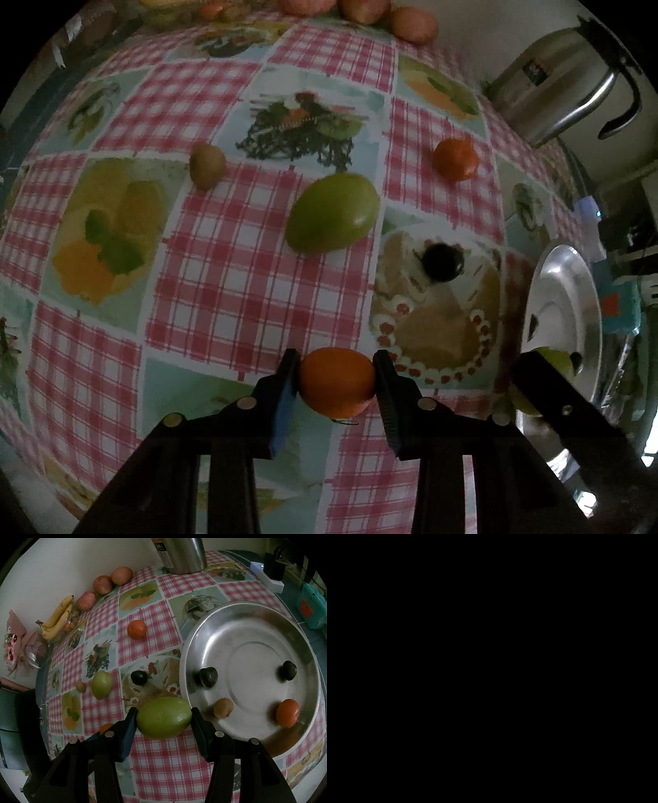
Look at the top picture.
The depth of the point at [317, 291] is 5.6 inches.
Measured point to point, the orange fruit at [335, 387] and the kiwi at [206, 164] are 5.3 inches apart.
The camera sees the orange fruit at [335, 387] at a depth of 3.8 inches.
